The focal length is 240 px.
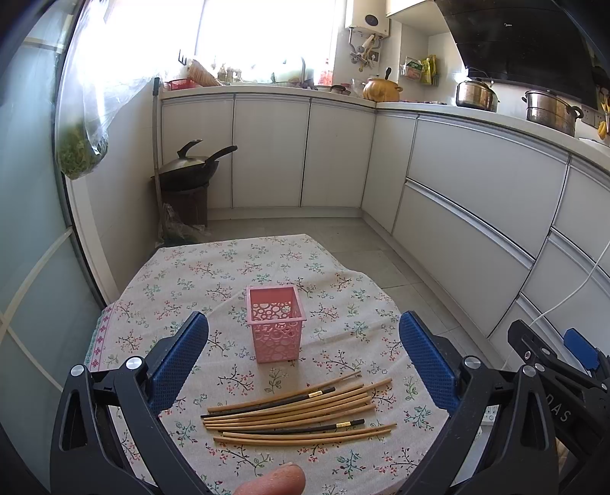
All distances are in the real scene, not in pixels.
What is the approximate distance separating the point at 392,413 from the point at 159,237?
3.524 feet

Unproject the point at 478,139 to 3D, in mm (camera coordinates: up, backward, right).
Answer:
(371, -572, 590)

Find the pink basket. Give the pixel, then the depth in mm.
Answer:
[275, 324], 293 mm

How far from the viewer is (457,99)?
77.7 cm

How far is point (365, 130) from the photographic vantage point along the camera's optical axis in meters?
1.211

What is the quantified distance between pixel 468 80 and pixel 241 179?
1.313 metres

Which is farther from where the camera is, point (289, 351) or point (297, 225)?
point (297, 225)

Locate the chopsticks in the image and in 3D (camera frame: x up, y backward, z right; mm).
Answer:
[297,415], at (-225, -259, -9)

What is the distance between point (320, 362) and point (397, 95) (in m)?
1.378

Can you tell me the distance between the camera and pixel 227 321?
39.7 cm

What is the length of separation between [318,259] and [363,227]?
2.997 ft

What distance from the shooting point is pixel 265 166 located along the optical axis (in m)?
1.211

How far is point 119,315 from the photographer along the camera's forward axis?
1.146ft

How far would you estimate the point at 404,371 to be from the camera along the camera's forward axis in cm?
32.8

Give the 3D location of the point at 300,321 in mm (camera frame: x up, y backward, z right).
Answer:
(-96, -300, -6)

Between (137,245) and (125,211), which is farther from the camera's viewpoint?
(137,245)

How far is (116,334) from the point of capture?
0.311 m

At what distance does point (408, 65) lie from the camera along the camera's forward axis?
1130mm

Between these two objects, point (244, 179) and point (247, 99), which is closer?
point (247, 99)

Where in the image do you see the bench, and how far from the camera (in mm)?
(183, 289), 444 mm
